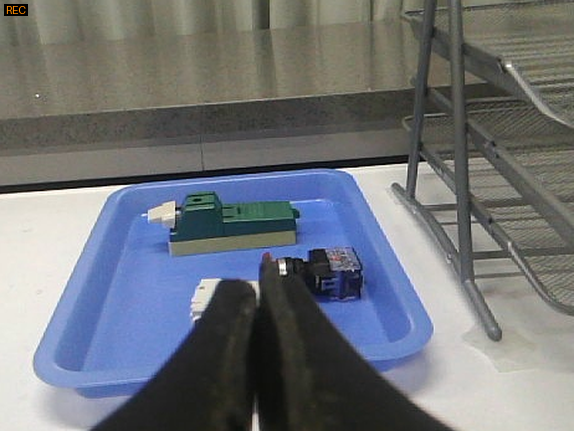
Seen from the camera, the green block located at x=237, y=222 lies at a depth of 0.57 m.
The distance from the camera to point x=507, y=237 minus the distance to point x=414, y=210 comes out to -0.19 m.
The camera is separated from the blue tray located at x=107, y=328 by 0.47 m.
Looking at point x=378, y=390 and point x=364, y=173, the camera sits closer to point x=378, y=390.
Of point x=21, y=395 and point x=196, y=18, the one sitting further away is point x=196, y=18.
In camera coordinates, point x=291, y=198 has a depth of 0.67 m.
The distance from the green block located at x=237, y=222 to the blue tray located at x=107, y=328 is 0.15 m.
